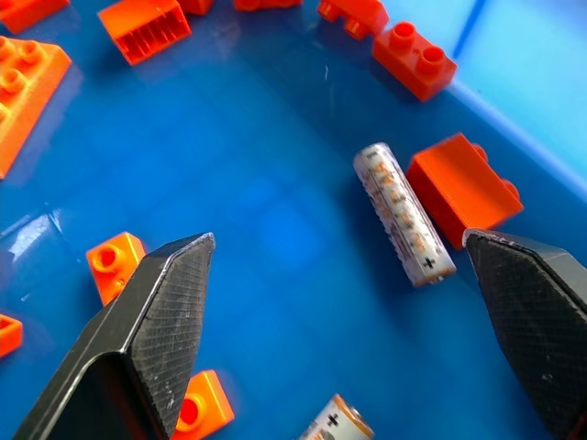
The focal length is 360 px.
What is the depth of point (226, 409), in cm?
10.6
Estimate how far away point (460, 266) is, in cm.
12.1
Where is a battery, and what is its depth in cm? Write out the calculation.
Position in the image: (426, 261)
Edges: (364, 148), (437, 282)
Size in pixels = √((437 − 364)² + (282 − 148)²) = 153 px
Physical size ≈ 5.0 cm
Depth = focal length × physical size ÷ size in pixels = 360 × 5.0 ÷ 153 = 11.8 cm
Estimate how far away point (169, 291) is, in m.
0.071
